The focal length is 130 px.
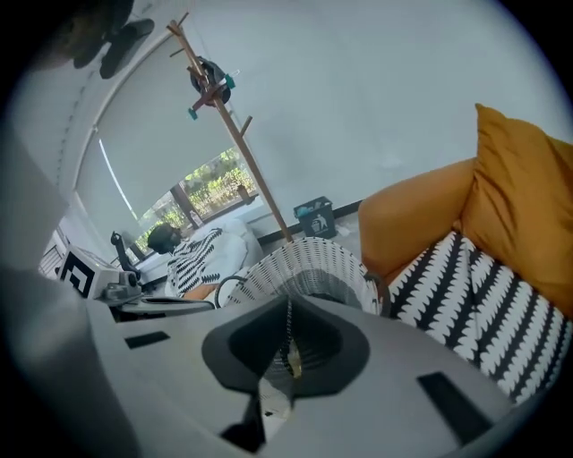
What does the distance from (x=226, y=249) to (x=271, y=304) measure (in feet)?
2.53

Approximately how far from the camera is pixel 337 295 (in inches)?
18.28

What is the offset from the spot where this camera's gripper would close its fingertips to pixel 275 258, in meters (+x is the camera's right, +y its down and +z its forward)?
(-0.037, 0.047, 0.335)

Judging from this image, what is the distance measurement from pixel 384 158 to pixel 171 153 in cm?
168.3

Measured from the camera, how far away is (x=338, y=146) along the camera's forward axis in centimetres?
80.2

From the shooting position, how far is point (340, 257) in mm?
354

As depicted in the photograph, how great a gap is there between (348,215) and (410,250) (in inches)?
33.27

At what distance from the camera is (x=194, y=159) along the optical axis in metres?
0.93

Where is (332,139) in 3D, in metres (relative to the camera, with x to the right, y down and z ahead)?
(0.292, -0.594, 0.786)

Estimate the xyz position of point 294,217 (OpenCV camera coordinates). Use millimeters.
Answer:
(44, -90, 1088)

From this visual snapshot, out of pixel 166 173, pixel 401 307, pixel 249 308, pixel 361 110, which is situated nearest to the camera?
pixel 249 308

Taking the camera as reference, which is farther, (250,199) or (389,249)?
(250,199)

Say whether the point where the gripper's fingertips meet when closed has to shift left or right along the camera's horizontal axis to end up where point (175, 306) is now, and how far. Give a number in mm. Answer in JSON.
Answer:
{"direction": "left", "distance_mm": 108}

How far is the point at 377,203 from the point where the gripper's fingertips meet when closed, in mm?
244

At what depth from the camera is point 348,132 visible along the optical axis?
746 millimetres

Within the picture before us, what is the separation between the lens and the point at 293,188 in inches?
38.27

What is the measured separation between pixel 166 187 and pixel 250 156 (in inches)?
44.86

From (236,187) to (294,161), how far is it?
1.998ft

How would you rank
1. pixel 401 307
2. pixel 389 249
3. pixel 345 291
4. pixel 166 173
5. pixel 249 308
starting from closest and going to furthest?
pixel 249 308
pixel 401 307
pixel 389 249
pixel 345 291
pixel 166 173

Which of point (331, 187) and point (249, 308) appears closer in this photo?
point (249, 308)

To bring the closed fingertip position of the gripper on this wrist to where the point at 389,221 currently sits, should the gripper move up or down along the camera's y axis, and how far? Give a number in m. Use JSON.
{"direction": "up", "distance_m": 0.068}

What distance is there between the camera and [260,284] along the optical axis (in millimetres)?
427

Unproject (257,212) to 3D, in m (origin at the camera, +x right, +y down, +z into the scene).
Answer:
(-0.249, -0.132, 1.059)

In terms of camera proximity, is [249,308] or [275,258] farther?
[275,258]

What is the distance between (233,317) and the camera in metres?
0.07

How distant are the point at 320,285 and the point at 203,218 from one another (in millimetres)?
1384

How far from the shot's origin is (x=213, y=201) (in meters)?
1.26
